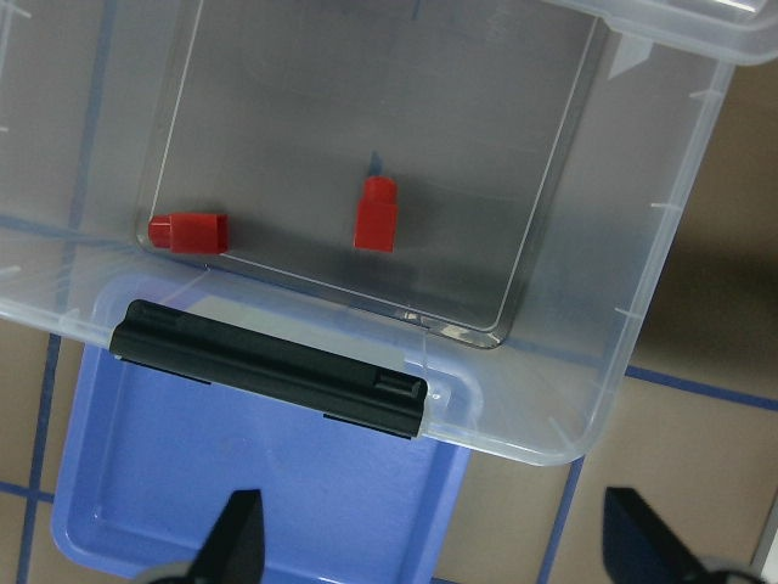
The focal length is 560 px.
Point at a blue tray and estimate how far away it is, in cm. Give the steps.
Pixel: (358, 499)
Edges: (64, 449), (438, 552)
Apparent span = sqrt((438 - 64)**2 + (552 - 449)**2) = 388 px
Real span ~ 33.6 cm
Depth = focal length * real span / apparent span = 560 * 33.6 / 388 = 48.5 cm
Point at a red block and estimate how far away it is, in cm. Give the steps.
Pixel: (176, 231)
Edges: (148, 233), (227, 233)
Apparent span = 227 - 148 = 79 px
Real span ~ 6.1 cm
Depth = focal length * real span / apparent span = 560 * 6.1 / 79 = 43.2 cm
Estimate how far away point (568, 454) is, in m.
0.325
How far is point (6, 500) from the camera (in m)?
0.514
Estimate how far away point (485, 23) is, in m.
0.451
